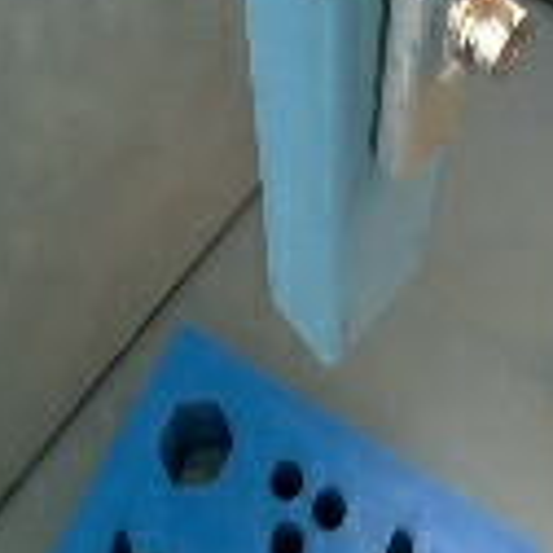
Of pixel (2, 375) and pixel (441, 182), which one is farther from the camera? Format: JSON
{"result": "pixel (441, 182)"}
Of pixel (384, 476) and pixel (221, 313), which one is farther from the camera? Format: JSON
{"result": "pixel (221, 313)"}
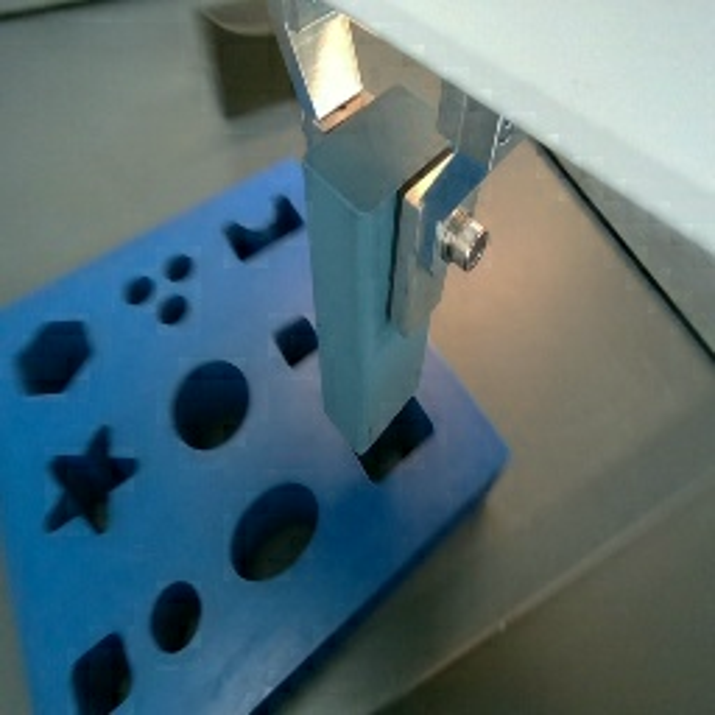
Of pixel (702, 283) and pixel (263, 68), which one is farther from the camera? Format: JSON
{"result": "pixel (263, 68)"}
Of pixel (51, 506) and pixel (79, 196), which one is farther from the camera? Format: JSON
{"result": "pixel (79, 196)"}
